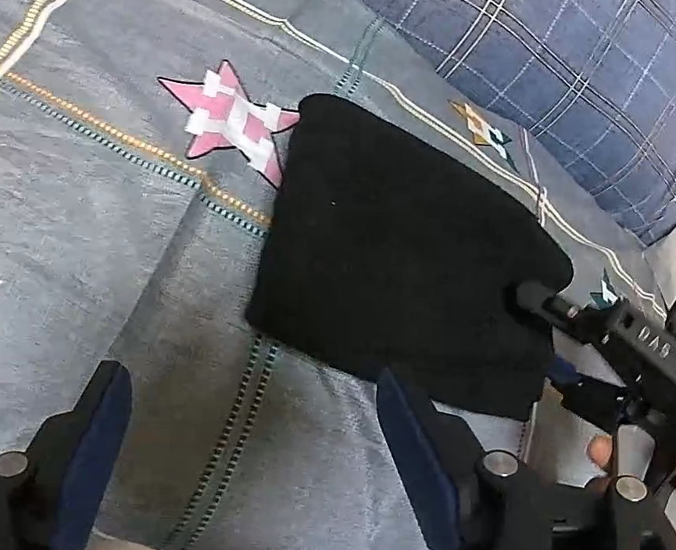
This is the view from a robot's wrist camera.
1. What's the distance to the spot at pixel (317, 321) from the camera position?
26.4 cm
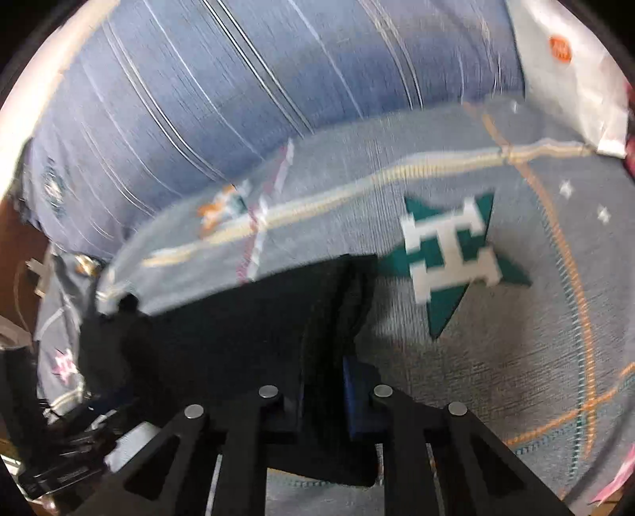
2. What's the distance to the spot at pixel (485, 199) from the camera position?
14.1 cm
